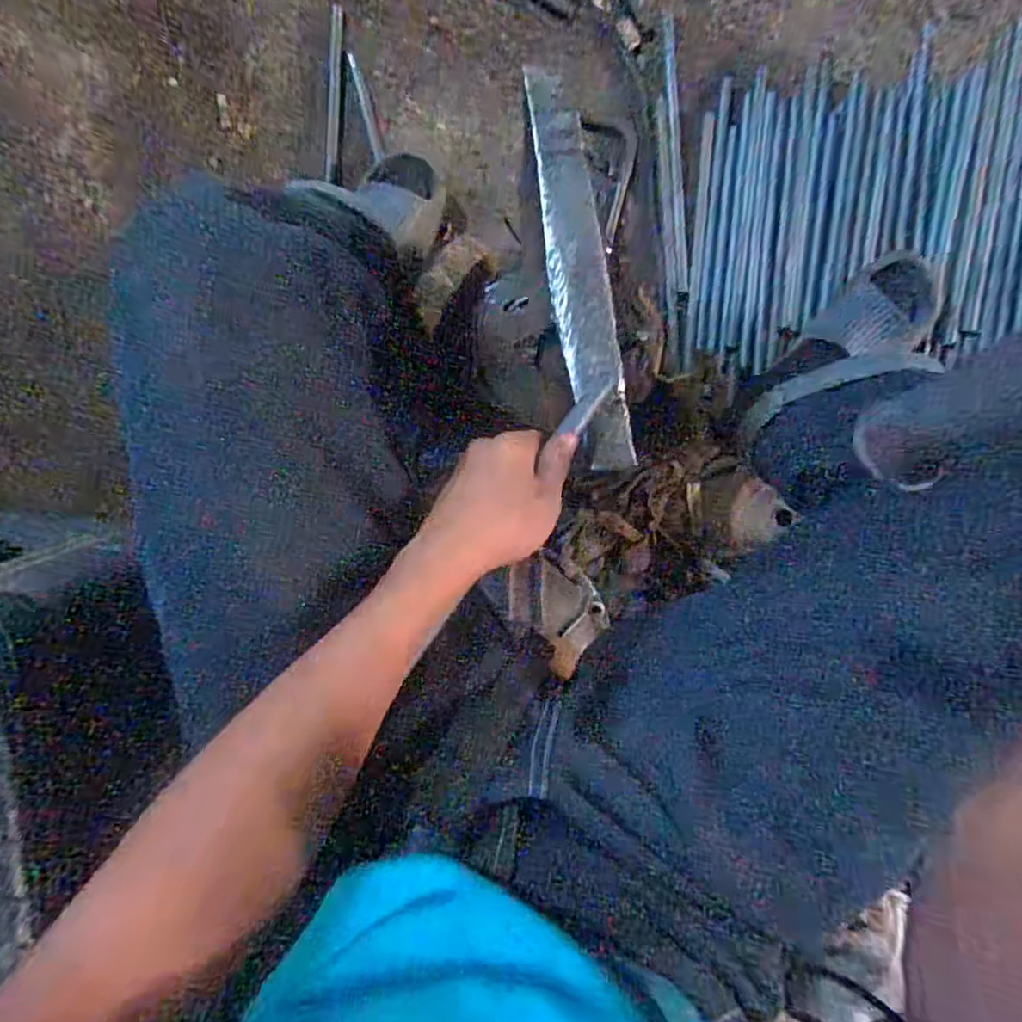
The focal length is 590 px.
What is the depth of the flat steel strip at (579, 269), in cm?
44.2
